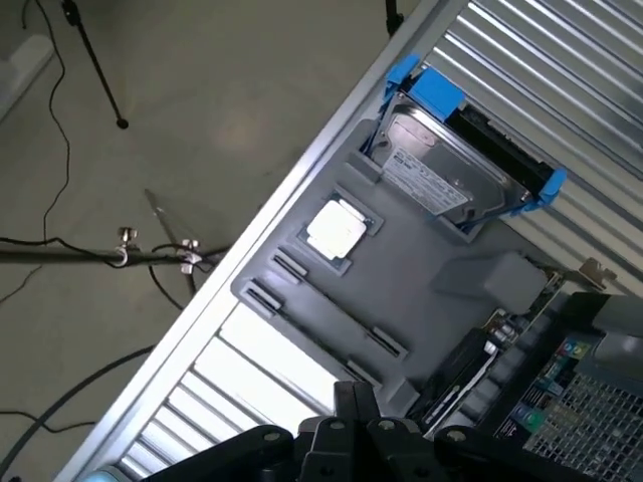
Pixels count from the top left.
Query: Jaw opening for the square processor chip? In mm, please. Write numbers in words.
Result: Forty-three millimetres.
Query: Work out how far the square processor chip is from the camera's viewpoint. In mm, please. Write numbers in words.
Result: Three hundred fifty-one millimetres.
Query: Please tell me whether the blue caddy or the grey parts tray is farther from the camera.
Result: The grey parts tray.
